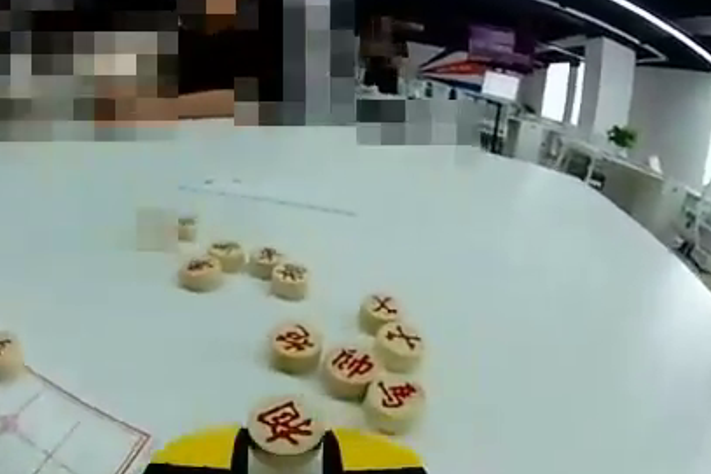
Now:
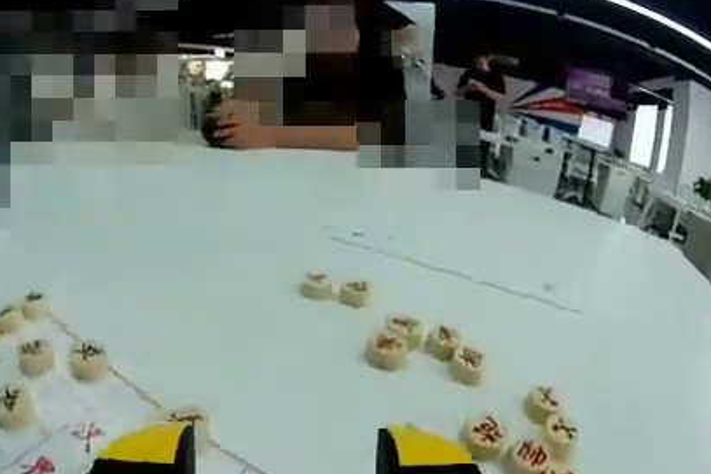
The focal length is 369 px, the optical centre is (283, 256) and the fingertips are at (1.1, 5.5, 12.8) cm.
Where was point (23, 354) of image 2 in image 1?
out of view
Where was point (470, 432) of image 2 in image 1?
[274, 342]
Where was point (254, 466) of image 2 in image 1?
[52, 382]
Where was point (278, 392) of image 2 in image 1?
[89, 317]
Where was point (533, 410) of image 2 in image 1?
[364, 319]
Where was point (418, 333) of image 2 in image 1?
[238, 255]
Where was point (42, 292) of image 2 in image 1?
out of view
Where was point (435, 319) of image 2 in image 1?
[262, 243]
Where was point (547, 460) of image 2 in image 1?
[374, 370]
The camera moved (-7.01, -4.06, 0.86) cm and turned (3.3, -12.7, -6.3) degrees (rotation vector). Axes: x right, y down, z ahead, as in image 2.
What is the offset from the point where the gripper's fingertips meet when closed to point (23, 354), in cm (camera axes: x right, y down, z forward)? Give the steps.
Match in image 1: out of view, so can't triangulate
Estimated depth ≈ 19.2 cm
Right of the camera ≈ -17.0 cm
Down from the camera ≈ 6.4 cm
From the fingertips = (right, down, depth) − fingertips = (-17.0, 6.4, 19.2) − (1.1, 5.5, 12.8) = (-18.1, 0.9, 6.4) cm
Would closing now pinch that exact spot? no
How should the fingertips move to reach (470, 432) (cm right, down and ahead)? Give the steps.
Match in image 1: (274, 342)
Lens distortion: too large to triangulate
Estimated depth ≈ 16.0 cm
Right of the camera ≈ 9.9 cm
Down from the camera ≈ 9.3 cm
From the fingertips = (right, down, depth) − fingertips = (9.9, 9.3, 16.0) − (1.1, 5.5, 12.8) = (8.8, 3.8, 3.2) cm
Would closing now pinch that exact spot? no
